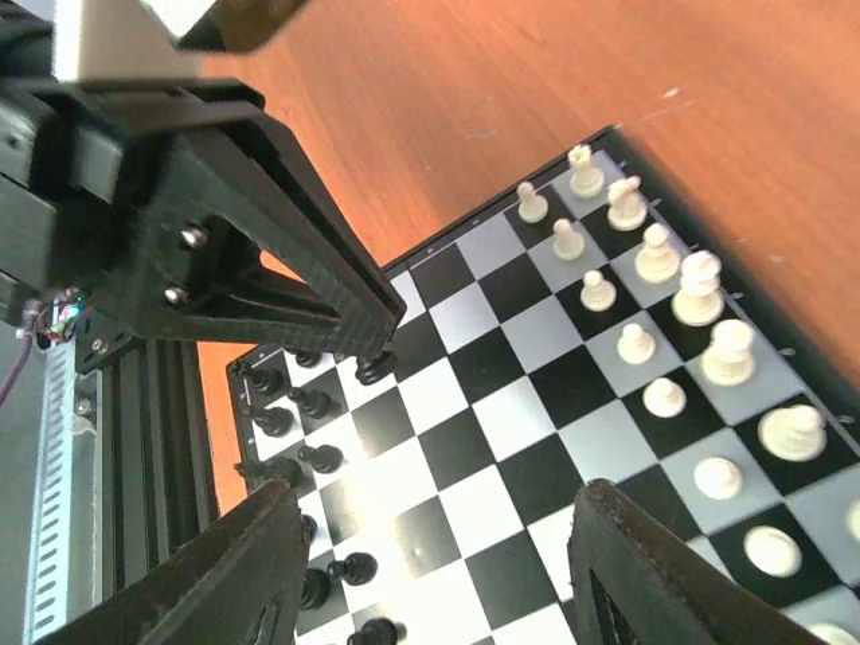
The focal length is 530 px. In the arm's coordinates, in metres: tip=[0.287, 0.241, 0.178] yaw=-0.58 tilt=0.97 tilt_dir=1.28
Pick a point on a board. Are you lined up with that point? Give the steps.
Board: pixel (508, 403)
Going straight down, the gripper lands at: (577, 553)
Gap right in the image ≈ -0.026 m
Gap up in the image ≈ 0.067 m
Image right, in the arm's axes = (cos(yaw), sin(yaw)) = (cos(-0.58), sin(-0.58)) = (0.836, -0.548)
Image up, in the arm's axes = (-sin(yaw), cos(yaw)) = (0.548, 0.836)
Move = gap right × image right + gap up × image up = -0.026 × (0.836, -0.548) + 0.067 × (0.548, 0.836) = (0.015, 0.070) m
Goal = tip + move = (0.287, 0.241) + (0.015, 0.070) = (0.302, 0.311) m
Length of the move = √(0.015² + 0.070²) = 0.072 m
Lined up (within 0.02 m)? 0.072 ≥ 0.02, so no
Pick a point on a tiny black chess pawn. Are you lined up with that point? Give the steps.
Tiny black chess pawn: pixel (312, 402)
Going straight down, the gripper lands at: (577, 553)
Gap right in the image ≈ -0.137 m
Gap up in the image ≈ 0.079 m
Image right, in the arm's axes = (cos(yaw), sin(yaw)) = (cos(-0.58), sin(-0.58)) = (0.836, -0.548)
Image up, in the arm's axes = (-sin(yaw), cos(yaw)) = (0.548, 0.836)
Move = gap right × image right + gap up × image up = -0.137 × (0.836, -0.548) + 0.079 × (0.548, 0.836) = (-0.071, 0.141) m
Goal = tip + move = (0.287, 0.241) + (-0.071, 0.141) = (0.216, 0.382) m
Length of the move = √((-0.071)² + 0.141²) = 0.158 m
Lined up (within 0.02 m)? 0.158 ≥ 0.02, so no
